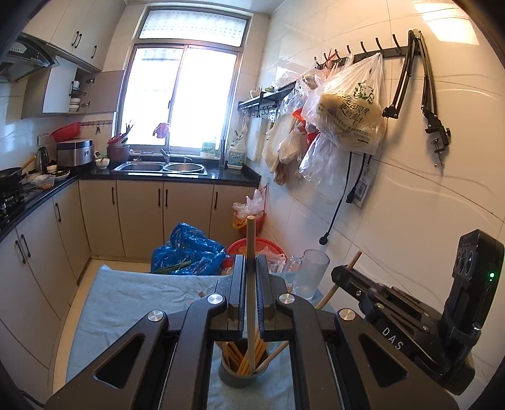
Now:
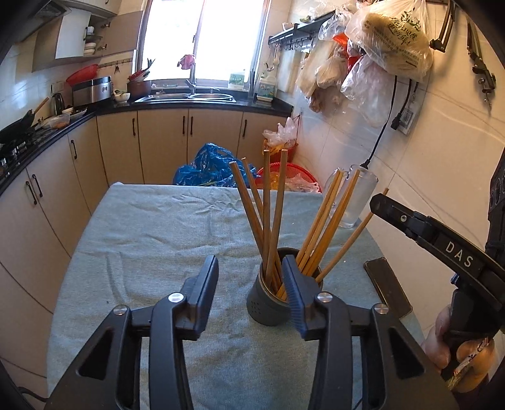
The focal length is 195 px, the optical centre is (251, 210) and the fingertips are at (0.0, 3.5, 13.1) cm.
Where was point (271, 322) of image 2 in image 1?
[238, 385]
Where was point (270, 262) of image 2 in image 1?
[226, 351]
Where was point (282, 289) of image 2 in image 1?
[243, 363]
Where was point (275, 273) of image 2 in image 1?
[233, 355]
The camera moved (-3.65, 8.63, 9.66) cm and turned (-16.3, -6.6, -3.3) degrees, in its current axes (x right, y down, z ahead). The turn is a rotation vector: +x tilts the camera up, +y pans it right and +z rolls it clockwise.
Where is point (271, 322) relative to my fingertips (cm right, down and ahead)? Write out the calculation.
Same point in image 1: (238, 385)
Lens distortion: too large to triangulate
Estimated depth ≈ 24.1 cm
Right of the camera ≈ 2.9 cm
Down from the camera ≈ 15.8 cm
Offset = (right, down, depth) - fingertips = (2.9, 15.8, 24.1) - (0.0, 3.5, 13.1) = (2.9, 12.3, 11.0) cm
If I closed now, would that point be between the fingertips? no
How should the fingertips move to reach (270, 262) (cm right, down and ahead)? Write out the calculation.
Same point in image 1: (226, 351)
Lens distortion: too large to triangulate
Estimated depth ≈ 21.0 cm
Right of the camera ≈ 2.1 cm
Down from the camera ≈ 5.8 cm
Offset = (right, down, depth) - fingertips = (2.1, 5.8, 21.0) - (0.0, 3.5, 13.1) = (2.1, 2.3, 7.9) cm
If I closed now, would that point be between the fingertips? no
